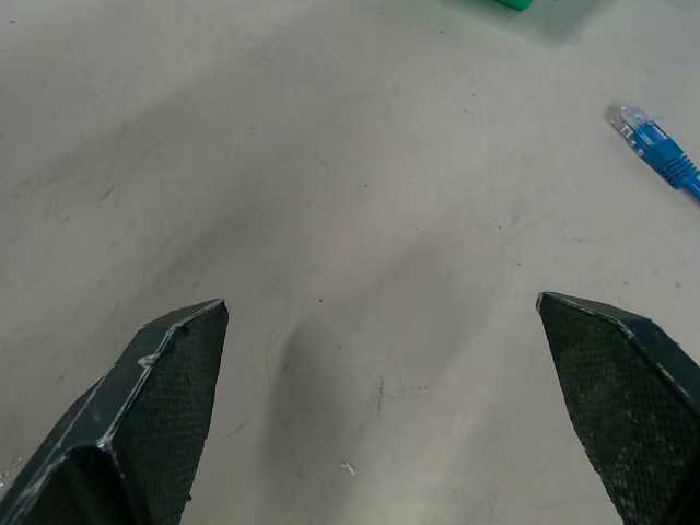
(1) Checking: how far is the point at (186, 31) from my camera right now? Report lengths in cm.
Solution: Roughly 18.1 cm from the viewpoint.
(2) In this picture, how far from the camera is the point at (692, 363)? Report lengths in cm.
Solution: It's 6.5 cm away.
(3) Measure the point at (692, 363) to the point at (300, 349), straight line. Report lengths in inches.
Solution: Looks like 3.6 in.
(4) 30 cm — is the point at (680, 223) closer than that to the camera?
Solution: yes
